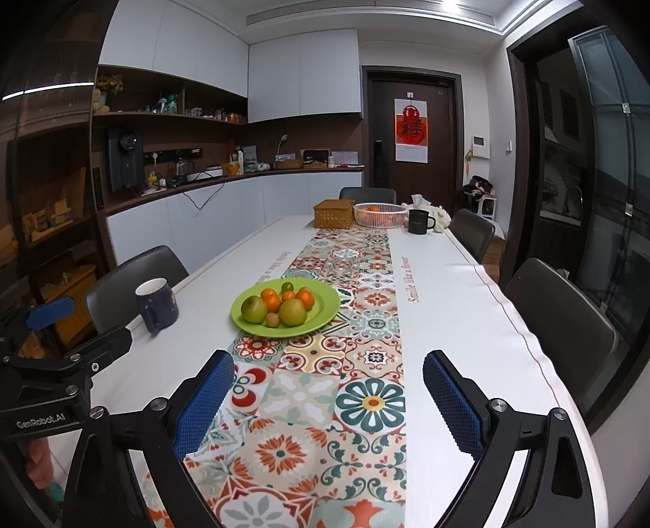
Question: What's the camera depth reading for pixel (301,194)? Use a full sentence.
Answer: From the lens, pixel (301,194) is about 6.8 ft away.

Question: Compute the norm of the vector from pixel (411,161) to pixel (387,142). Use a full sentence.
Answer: The direct distance between pixel (411,161) and pixel (387,142) works out to 1.0 ft.

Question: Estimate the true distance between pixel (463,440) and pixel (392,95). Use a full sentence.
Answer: The 3D distance between pixel (463,440) and pixel (392,95) comes to 8.9 ft.

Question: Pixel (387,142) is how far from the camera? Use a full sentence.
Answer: The depth of pixel (387,142) is 7.1 ft.

